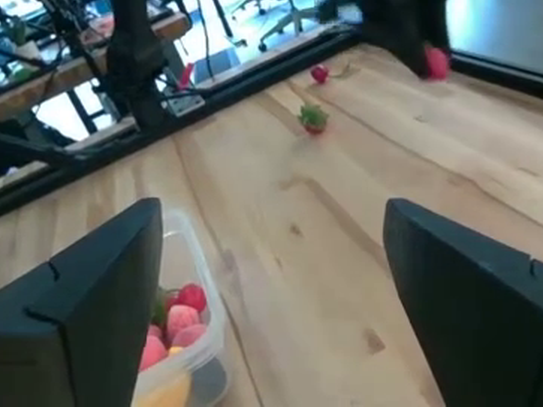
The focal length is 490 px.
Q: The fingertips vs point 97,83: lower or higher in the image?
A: lower
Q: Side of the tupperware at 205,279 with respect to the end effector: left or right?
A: left
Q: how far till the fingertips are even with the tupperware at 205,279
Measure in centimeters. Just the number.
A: 20.5
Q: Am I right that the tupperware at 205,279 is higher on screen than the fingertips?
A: no
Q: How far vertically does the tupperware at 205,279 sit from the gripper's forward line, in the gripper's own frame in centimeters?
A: down 16.8
